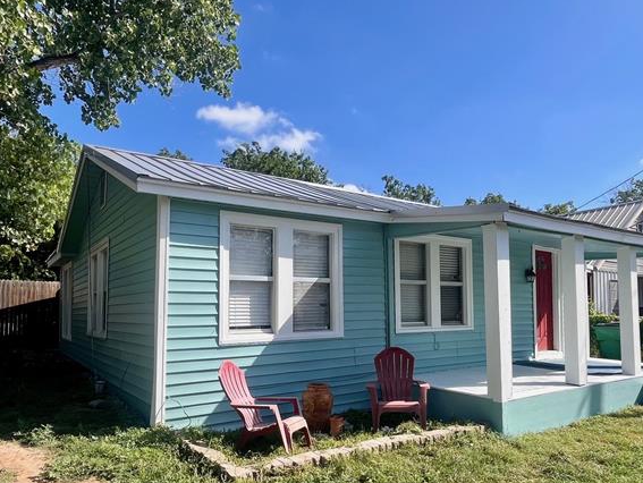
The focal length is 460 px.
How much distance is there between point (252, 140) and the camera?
131 feet

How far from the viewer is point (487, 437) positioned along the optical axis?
16.7 ft

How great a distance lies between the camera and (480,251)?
26.7 feet

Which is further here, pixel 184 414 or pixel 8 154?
pixel 8 154

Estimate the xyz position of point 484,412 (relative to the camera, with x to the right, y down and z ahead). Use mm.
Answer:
(1994, 2127, 5482)

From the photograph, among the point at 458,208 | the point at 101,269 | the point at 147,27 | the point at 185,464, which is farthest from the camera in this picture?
the point at 147,27

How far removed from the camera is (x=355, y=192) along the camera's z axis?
10.7 meters

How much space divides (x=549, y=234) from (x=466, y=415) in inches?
111

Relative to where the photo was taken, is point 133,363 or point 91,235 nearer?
point 133,363

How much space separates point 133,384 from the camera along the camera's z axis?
6.00m

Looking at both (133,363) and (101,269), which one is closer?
(133,363)

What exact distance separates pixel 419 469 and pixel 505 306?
2.44m

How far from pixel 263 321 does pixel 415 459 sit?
252 cm

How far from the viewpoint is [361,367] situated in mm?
6527

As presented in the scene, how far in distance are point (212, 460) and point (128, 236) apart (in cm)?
388

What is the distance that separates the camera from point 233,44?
54.9 feet

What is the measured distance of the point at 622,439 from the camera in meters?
5.25

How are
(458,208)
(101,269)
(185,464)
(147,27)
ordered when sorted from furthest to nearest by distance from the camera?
(147,27), (101,269), (458,208), (185,464)

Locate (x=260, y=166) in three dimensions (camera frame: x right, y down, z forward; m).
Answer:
(-4.90, -5.54, 37.61)

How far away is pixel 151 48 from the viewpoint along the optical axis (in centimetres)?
1414

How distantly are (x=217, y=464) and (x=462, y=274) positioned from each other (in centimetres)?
540

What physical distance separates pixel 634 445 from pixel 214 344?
4902 millimetres

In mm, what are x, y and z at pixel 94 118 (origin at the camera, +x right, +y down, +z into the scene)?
(-7159, -3700, 15047)
